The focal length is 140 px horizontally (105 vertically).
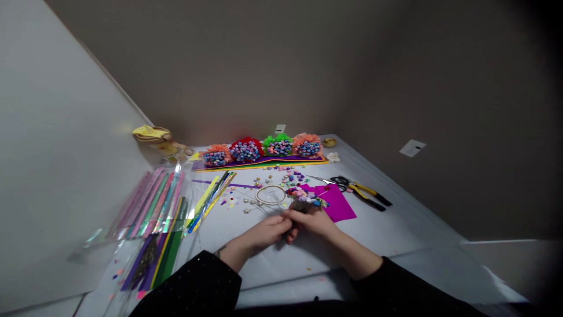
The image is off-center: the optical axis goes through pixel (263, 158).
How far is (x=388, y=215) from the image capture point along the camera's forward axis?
1.213 feet

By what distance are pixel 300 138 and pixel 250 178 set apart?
27.9 cm

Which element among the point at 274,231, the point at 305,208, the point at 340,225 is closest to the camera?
the point at 274,231

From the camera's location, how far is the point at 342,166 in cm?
52.5

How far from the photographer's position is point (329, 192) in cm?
42.1

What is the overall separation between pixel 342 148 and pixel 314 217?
1.483 ft

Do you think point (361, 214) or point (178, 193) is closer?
point (361, 214)

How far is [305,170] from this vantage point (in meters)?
0.505

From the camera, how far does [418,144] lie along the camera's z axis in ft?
1.270

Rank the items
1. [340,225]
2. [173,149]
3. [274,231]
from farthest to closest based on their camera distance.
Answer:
1. [173,149]
2. [340,225]
3. [274,231]

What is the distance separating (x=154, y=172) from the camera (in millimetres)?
494

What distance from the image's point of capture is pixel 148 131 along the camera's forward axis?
16.52 inches

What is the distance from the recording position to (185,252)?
1.034ft

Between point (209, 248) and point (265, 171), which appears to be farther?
point (265, 171)

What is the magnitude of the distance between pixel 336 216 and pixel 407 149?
1.094ft

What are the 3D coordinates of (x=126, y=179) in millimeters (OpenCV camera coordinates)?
(-425, 87, 429)

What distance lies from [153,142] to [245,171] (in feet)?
1.016

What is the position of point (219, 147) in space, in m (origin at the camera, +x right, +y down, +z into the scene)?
(-0.156, -0.054, 0.488)

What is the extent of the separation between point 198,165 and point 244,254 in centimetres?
35.1

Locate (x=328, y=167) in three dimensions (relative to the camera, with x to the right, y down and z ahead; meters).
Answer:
(0.243, 0.044, 0.521)

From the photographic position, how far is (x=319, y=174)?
1.605 ft

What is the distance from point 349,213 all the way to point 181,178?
527 mm

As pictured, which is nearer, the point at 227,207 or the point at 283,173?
the point at 227,207
